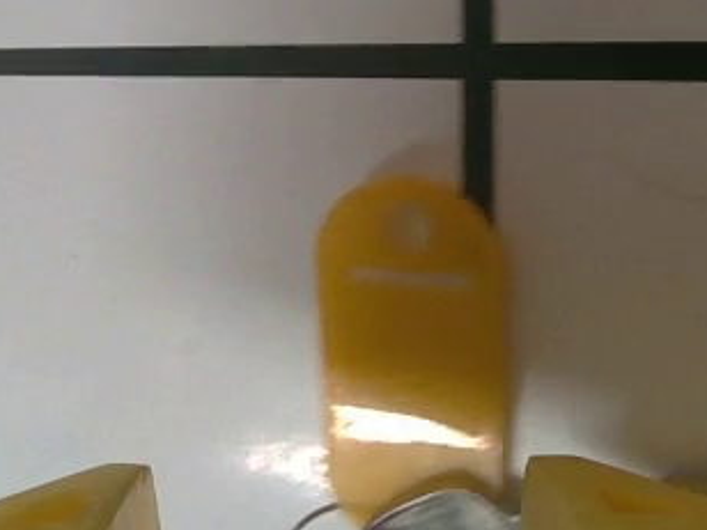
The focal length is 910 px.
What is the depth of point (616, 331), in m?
0.098
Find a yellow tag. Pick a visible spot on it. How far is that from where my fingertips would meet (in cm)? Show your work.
Where the fingertips would meet: at (338, 507), depth ≈ 9.3 cm
Yellow tag: at (414, 267), depth ≈ 10.6 cm
Forward = object depth − fingertip depth = 10.6 − 9.3 = 1.3 cm
Right of the fingertips ≈ 0.9 cm
Down from the fingertips ≈ -2.3 cm
Distance = √(forward² + right² + down²) = √(1.3² + 0.9² + (-2.3)²) = 2.8 cm
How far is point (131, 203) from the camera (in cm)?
12.7
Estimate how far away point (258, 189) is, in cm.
11.7
